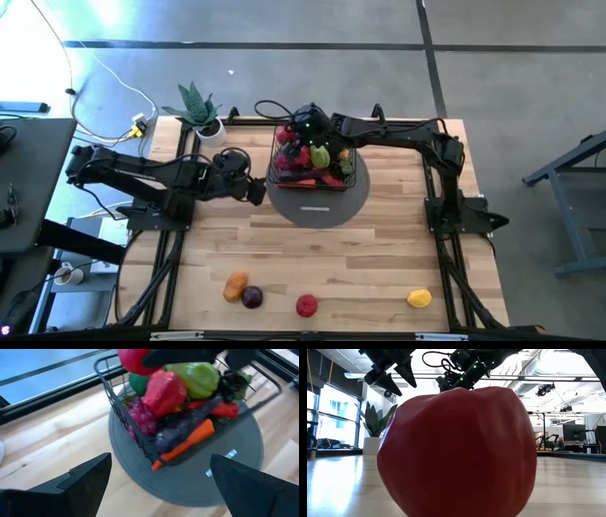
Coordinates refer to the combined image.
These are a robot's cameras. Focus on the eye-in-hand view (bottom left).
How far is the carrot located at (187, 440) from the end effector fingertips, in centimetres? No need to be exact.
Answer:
17 centimetres in a straight line.
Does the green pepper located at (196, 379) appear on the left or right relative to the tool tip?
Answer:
The green pepper located at (196, 379)? right.
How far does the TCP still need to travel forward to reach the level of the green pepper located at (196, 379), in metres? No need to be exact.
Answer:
0.18 metres more.
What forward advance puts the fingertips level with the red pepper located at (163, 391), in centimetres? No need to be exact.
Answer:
15 centimetres ahead.
